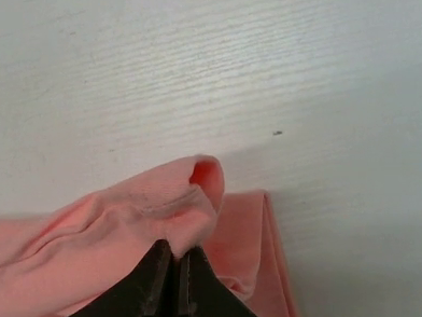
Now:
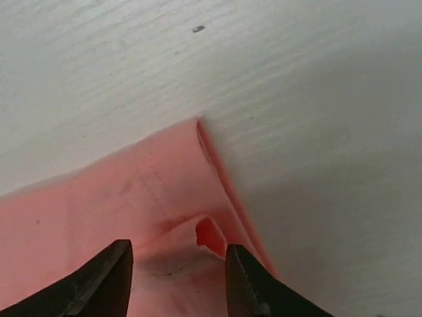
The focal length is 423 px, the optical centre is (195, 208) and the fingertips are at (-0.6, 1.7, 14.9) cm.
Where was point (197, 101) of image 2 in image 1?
[265, 182]
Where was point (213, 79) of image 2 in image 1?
[281, 169]
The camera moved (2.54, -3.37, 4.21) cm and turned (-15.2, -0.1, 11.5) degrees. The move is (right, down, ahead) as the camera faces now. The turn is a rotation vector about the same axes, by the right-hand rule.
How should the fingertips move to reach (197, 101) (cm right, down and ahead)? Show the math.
Same point in image 1: (265, 182)
Lens distortion: small
Corrected for the turn = (265, 182) rotated by (15.2, 0.1, -11.5) degrees = (251, 51)
Disparity in x = 251 − 197 = 54 px
Pixels from centre = 251 − 195 = 56 px
Depth = (focal length × move right − pixels from centre × move ahead) ÷ disparity = (423 × 2.54 − 56 × 4.21) ÷ 54 = (1074.42 − 235.76) ÷ 54 = 838.66 ÷ 54 = 15.5 cm
Right of the camera = (x − centre x) × depth ÷ focal length = (197 − 195) × 15.5 ÷ 423 = 0.1 cm
Down from the camera = (y − centre y) × depth ÷ focal length = (101 − 208) × 15.5 ÷ 423 = -3.9 cm
From the fingertips = (right, down, depth) − fingertips = (0.1, -3.9, 15.5) − (-0.6, 1.7, 14.9) = (0.7, -5.6, 0.6) cm
Is that point where the fingertips would close? no
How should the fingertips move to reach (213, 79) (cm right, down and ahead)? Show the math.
Same point in image 1: (281, 169)
Lens distortion: small
Corrected for the turn = (281, 169) rotated by (15.2, 0.1, -11.5) degrees = (266, 33)
Disparity in x = 266 − 213 = 53 px
Pixels from centre = 266 − 195 = 71 px
Depth = (focal length × move right − pixels from centre × move ahead) ÷ disparity = (423 × 2.54 − 71 × 4.21) ÷ 53 = (1074.42 − 298.91) ÷ 53 = 775.51 ÷ 53 = 14.6 cm
Right of the camera = (x − centre x) × depth ÷ focal length = (213 − 195) × 14.6 ÷ 423 = 0.6 cm
Down from the camera = (y − centre y) × depth ÷ focal length = (79 − 208) × 14.6 ÷ 423 = -4.5 cm
From the fingertips = (right, down, depth) − fingertips = (0.6, -4.5, 14.6) − (-0.6, 1.7, 14.9) = (1.2, -6.2, -0.3) cm
Is that point where the fingertips would close? no
